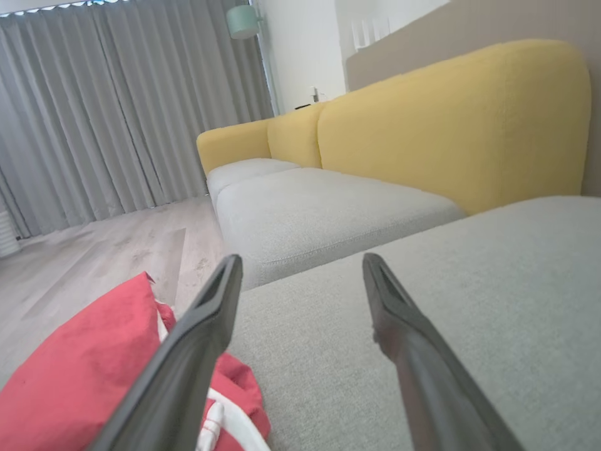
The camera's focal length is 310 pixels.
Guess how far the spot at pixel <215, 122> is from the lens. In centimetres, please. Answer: 343 cm.
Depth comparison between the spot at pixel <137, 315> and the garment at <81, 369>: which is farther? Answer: The spot at pixel <137, 315> is deeper.
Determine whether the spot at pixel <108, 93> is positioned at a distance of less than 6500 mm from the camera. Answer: Yep.
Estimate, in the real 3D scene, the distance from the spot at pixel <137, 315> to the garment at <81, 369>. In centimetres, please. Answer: Looks like 7 cm.
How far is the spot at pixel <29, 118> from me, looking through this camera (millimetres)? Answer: 2907 mm, roughly.
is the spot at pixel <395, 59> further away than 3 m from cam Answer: Nope.
